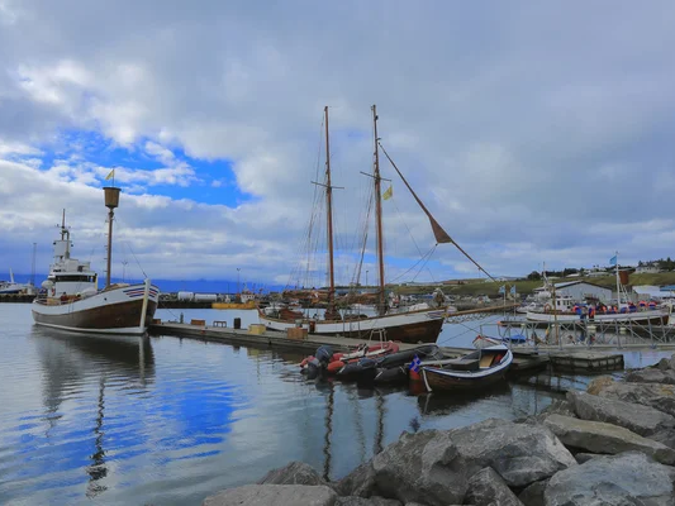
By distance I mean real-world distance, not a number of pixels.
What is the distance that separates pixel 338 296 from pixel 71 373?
25159 mm

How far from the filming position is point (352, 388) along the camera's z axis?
70.1ft

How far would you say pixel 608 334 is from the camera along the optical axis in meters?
50.0

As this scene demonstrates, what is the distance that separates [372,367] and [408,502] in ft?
54.8

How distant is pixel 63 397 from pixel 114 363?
35.4 feet

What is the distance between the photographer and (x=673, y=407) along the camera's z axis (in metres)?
10.2

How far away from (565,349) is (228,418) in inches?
875

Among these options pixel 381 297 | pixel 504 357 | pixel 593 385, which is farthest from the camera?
pixel 381 297

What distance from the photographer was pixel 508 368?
2353cm

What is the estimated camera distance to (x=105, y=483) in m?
9.87

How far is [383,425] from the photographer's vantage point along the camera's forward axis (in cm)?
1538

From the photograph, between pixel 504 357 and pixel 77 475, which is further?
pixel 504 357

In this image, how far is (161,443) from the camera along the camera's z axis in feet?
41.3

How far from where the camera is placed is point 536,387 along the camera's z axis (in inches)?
877

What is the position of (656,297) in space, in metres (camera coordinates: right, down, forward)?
(54.95, 7.82, 75.25)

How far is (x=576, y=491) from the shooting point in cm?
563

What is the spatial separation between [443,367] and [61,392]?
1788cm

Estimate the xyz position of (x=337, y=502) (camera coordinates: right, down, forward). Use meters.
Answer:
(0.00, 3.85, 6.65)

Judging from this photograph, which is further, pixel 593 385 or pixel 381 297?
pixel 381 297

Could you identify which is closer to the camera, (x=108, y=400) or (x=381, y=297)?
(x=108, y=400)

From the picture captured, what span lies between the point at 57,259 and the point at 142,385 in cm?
4901

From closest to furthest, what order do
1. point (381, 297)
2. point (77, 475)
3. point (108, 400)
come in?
point (77, 475) → point (108, 400) → point (381, 297)

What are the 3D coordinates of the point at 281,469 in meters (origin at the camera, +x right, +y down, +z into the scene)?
(-1.03, 4.03, 8.02)
